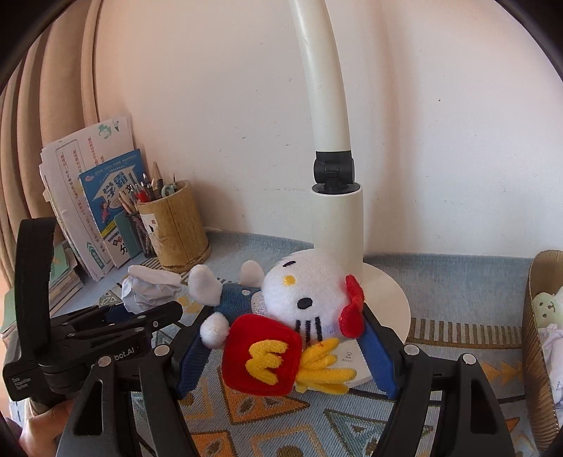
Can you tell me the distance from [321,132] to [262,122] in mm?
121

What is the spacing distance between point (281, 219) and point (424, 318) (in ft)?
0.698

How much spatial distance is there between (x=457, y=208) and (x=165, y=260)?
1.265 feet

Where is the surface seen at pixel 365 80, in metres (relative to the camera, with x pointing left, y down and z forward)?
(-0.077, -0.158, 0.148)

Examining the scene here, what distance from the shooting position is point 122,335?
0.341ft

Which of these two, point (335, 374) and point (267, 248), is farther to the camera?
point (267, 248)

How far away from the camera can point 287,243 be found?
304 millimetres

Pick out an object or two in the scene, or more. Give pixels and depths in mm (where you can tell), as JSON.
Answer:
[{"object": "brown basket", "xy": [535, 316]}, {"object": "plush toy", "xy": [303, 298], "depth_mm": 92}]

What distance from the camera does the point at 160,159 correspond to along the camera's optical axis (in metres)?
0.345

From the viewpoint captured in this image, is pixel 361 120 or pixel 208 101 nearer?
pixel 361 120

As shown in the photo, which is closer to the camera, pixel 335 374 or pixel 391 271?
pixel 335 374

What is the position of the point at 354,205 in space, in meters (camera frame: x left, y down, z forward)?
(-0.053, -0.032, 0.155)

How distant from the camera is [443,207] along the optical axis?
176 mm

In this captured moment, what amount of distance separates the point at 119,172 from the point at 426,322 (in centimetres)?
53.0

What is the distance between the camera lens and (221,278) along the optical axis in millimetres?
280

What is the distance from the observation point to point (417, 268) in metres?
0.222

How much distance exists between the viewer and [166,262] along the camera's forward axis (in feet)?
0.979

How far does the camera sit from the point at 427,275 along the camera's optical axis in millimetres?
214
